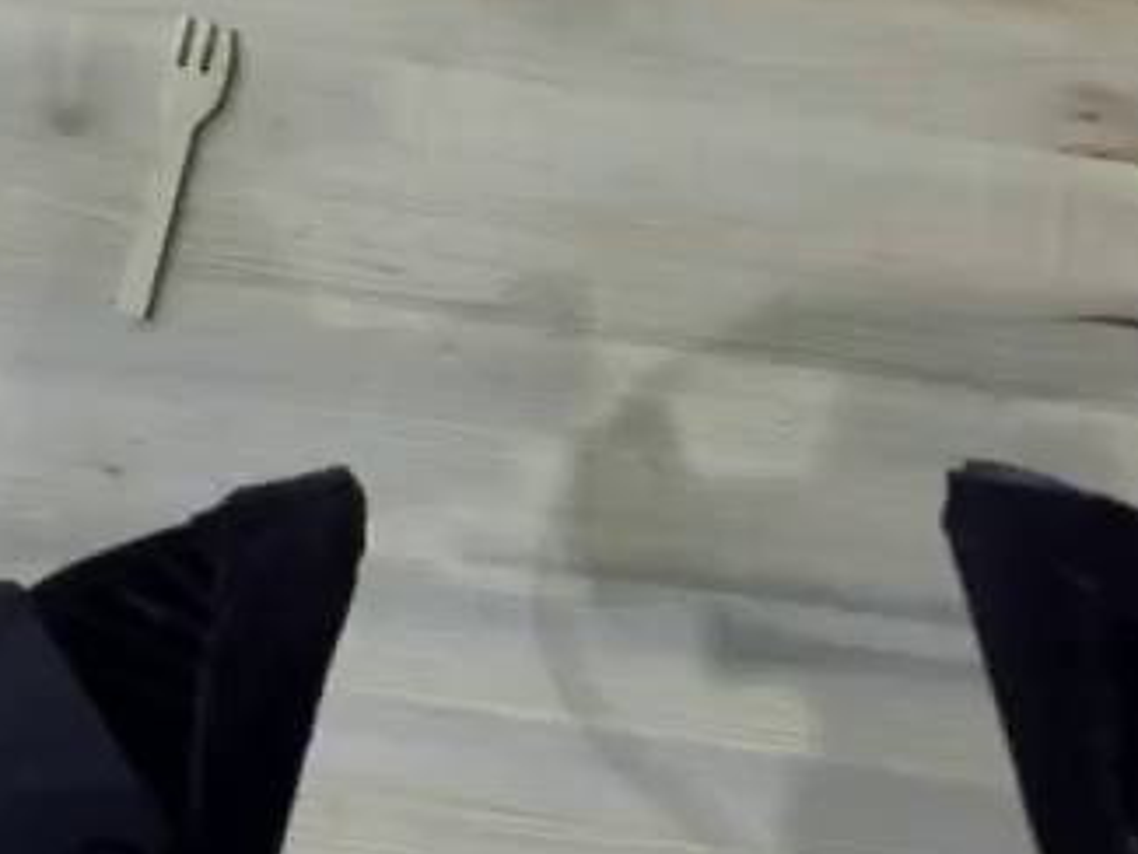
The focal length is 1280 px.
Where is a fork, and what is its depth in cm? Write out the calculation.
Pixel: (197, 78)
Edges: (145, 316), (211, 22)
Size in pixels = √((211 − 145)² + (316 − 22)²) = 301 px
Actual size ≈ 11.2 cm
Distance = focal length × actual size / size in pixels = 1280 × 11.2 / 301 = 47.6 cm
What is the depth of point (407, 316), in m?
0.48
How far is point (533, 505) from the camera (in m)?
0.48
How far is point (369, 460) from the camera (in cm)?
48.1
